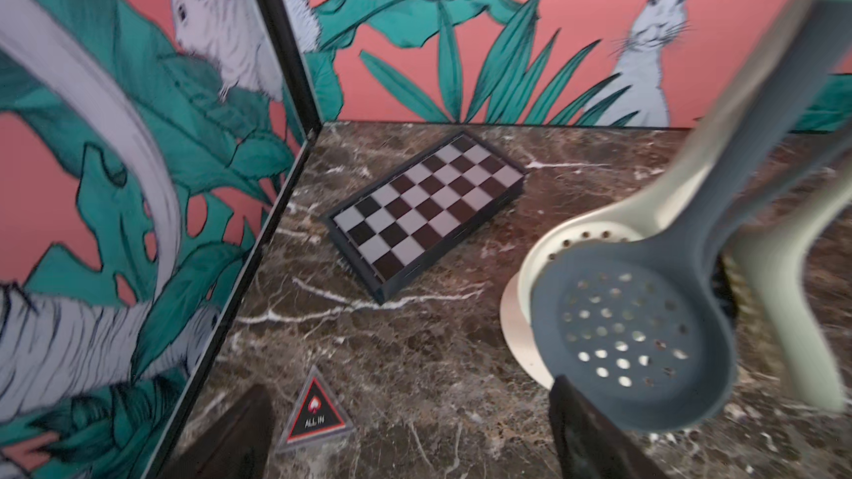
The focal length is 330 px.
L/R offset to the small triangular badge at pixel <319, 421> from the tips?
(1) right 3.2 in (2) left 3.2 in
2

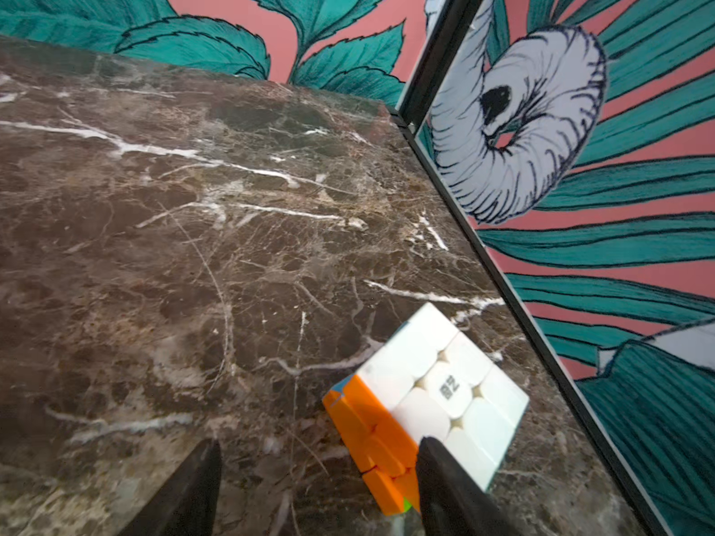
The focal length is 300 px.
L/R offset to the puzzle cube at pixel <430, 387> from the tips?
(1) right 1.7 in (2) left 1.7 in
1

